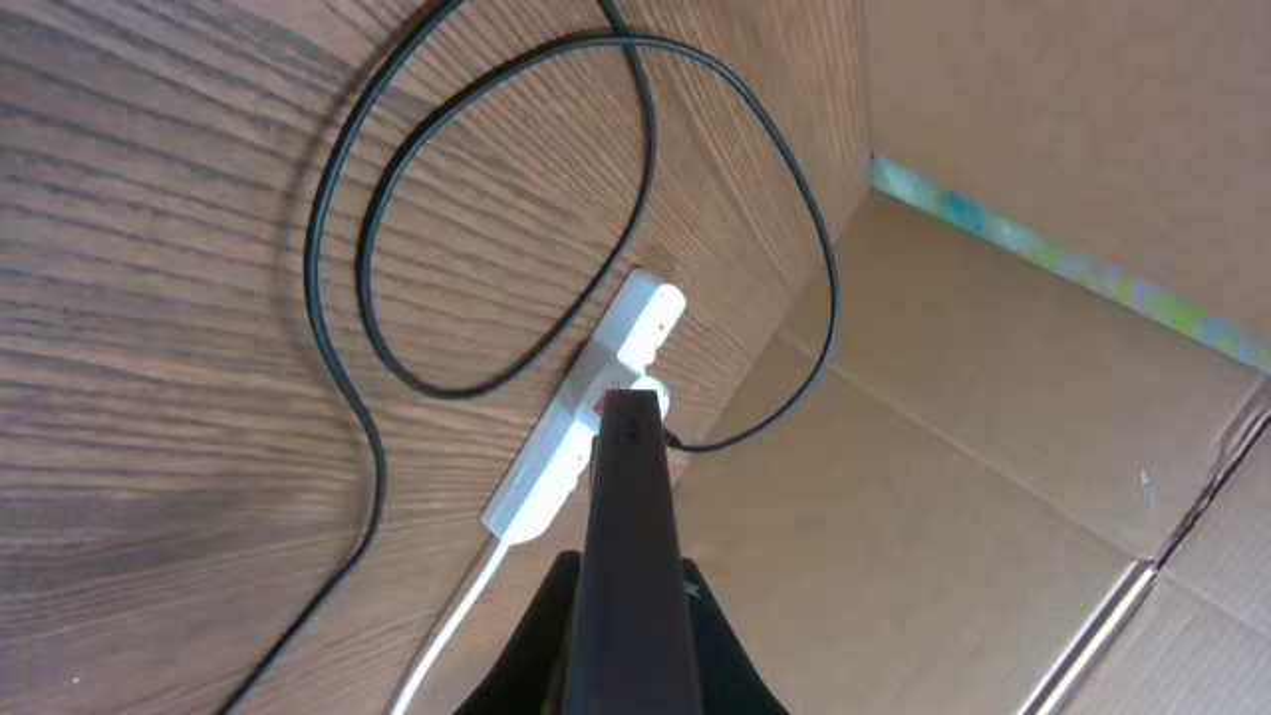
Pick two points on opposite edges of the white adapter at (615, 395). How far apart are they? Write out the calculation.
True size ≈ 20.6 cm
Endpoints: (525, 541), (680, 291)
Apparent size = √((680 - 525)² + (541 - 291)²) = 294 px
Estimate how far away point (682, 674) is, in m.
0.062
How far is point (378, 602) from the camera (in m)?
0.394
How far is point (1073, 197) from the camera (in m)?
0.547
